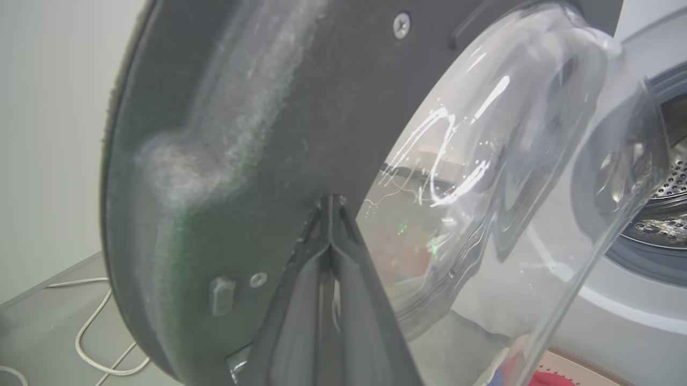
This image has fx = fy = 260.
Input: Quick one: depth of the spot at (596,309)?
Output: I'd say 43.3 centimetres.
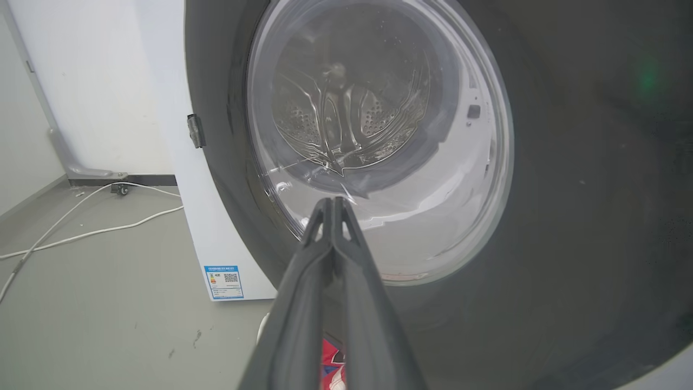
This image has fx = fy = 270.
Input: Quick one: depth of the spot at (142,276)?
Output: I'd say 70.1 centimetres.
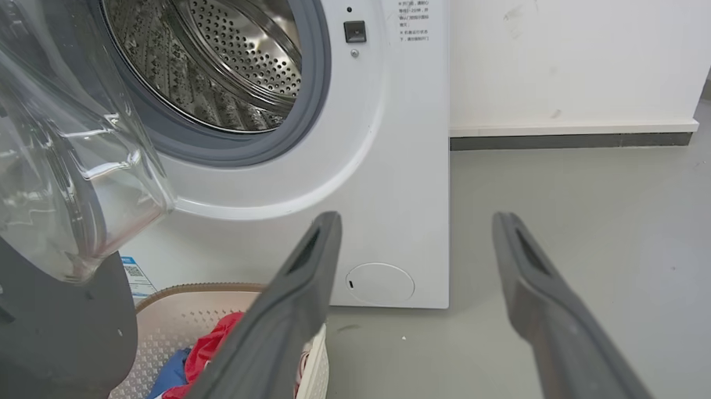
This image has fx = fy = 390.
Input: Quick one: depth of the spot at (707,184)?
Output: I'd say 82.6 centimetres.
